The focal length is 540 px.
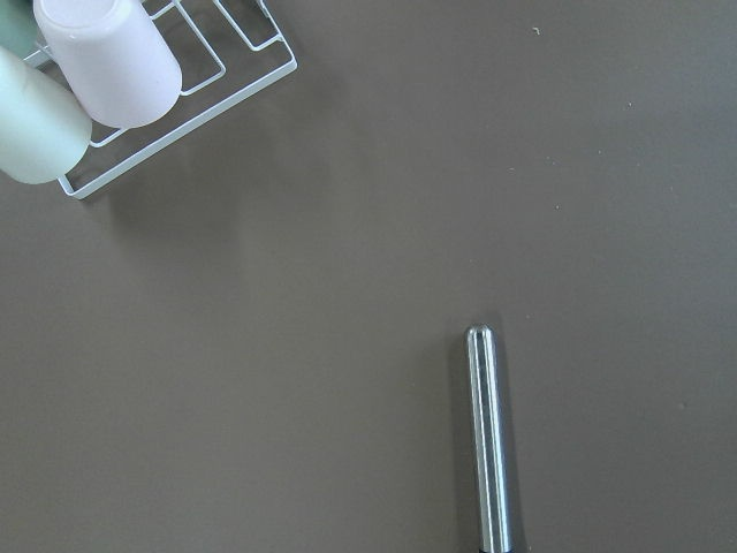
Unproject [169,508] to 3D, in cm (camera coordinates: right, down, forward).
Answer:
(-16.6, 19.1, 44.6)

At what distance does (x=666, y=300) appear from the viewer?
1.443 feet

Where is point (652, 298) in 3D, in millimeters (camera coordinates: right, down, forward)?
(233, 16, 441)

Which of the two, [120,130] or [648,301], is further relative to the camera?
[120,130]

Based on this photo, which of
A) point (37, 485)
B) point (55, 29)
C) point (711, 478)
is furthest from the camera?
point (37, 485)

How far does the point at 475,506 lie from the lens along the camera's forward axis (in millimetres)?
434

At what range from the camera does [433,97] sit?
464 mm

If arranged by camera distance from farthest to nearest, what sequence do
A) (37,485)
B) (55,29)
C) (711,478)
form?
(37,485)
(711,478)
(55,29)

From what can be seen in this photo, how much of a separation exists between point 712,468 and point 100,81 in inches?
21.06

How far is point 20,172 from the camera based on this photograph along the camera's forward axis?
374 mm

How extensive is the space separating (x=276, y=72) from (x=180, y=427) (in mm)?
316

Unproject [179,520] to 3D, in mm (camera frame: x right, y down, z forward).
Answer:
(-158, 200, 445)

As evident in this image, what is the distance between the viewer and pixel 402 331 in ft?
1.472

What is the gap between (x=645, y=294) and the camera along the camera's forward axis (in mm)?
441

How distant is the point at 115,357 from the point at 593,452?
1.333 ft

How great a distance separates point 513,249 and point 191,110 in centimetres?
30.5

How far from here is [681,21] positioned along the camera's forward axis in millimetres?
458

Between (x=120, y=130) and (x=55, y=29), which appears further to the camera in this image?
(x=120, y=130)

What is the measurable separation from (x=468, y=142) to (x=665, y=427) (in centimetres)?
28.5

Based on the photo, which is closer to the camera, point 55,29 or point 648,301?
point 55,29

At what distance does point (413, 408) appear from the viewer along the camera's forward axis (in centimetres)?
44.3

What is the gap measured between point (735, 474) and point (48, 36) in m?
0.581

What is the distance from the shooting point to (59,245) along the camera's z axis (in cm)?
47.1
